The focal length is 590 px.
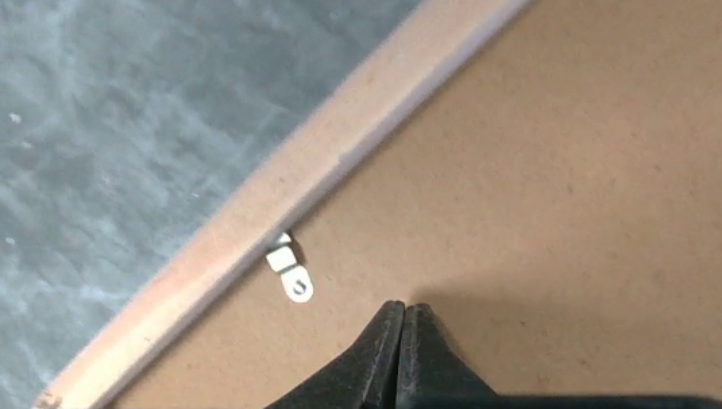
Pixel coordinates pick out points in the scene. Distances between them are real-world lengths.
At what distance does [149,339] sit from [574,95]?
5.38 inches

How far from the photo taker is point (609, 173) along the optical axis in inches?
5.19

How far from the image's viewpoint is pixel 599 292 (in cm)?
13.2

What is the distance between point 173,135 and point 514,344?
0.127m

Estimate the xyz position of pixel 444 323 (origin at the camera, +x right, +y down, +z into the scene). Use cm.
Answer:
(2.2, 3.1, 14.9)

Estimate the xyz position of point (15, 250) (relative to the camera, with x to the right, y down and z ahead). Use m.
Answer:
(-0.126, 0.017, 0.229)

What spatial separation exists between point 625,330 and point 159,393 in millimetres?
141

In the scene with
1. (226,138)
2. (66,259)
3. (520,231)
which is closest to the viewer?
(520,231)

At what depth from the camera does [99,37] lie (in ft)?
0.695

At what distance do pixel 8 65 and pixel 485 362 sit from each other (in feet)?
0.656

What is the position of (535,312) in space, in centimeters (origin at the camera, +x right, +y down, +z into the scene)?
(4.3, 2.7, 13.9)

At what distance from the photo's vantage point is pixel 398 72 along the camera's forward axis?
0.476 ft

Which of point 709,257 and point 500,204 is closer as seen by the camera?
point 709,257

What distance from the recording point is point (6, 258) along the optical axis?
23.1cm

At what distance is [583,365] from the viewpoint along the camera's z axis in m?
0.133

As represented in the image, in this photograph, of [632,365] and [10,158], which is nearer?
[632,365]

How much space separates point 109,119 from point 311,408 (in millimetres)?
161

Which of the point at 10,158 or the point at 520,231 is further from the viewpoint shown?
the point at 10,158

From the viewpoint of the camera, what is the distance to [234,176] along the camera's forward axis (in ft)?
0.621

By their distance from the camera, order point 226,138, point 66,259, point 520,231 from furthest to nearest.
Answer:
point 66,259 > point 226,138 > point 520,231

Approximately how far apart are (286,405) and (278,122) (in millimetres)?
114

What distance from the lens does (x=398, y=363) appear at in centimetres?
10.0

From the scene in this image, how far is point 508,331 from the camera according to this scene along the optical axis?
0.464ft
